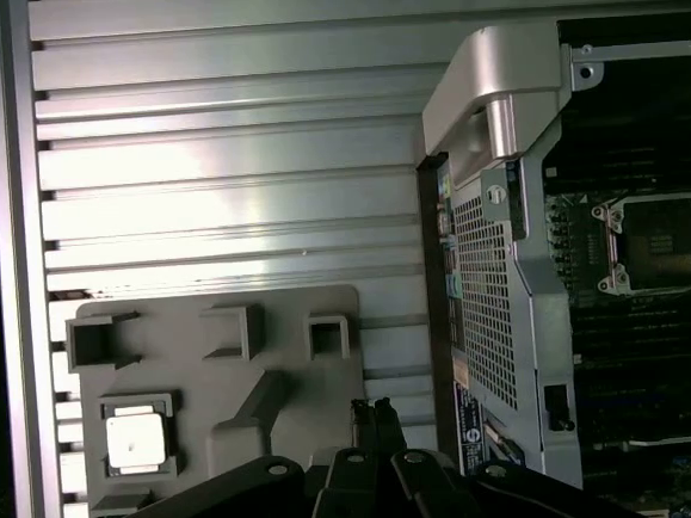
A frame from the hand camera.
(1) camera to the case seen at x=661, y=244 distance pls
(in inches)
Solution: 13.9 inches.
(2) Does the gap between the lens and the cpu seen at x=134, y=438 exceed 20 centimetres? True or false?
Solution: True.
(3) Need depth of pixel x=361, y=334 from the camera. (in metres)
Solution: 0.369 metres.
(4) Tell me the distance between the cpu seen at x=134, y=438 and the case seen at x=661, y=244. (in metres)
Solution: 0.420 metres.
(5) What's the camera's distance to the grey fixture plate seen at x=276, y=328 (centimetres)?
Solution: 36.4 centimetres.
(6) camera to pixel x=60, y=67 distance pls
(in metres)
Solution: 0.372 metres.
